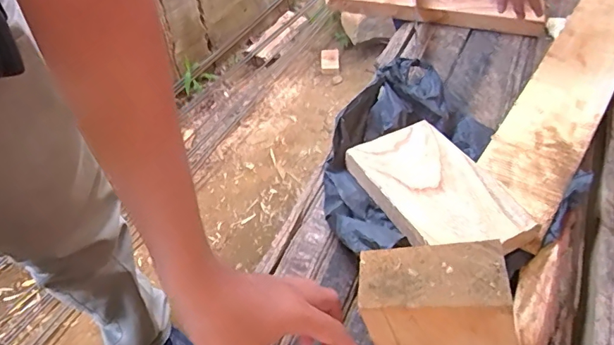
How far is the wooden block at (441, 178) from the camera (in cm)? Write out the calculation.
Edges: (398, 129), (506, 253)
Actual size ≈ 18.0 cm
Size in pixels = √((506 - 398)² + (253 - 129)²) = 164 px
Focal length ≈ 460 px
Distance from the camera = focal length × actual size / size in pixels = 460 × 18.0 / 164 = 50.5 cm
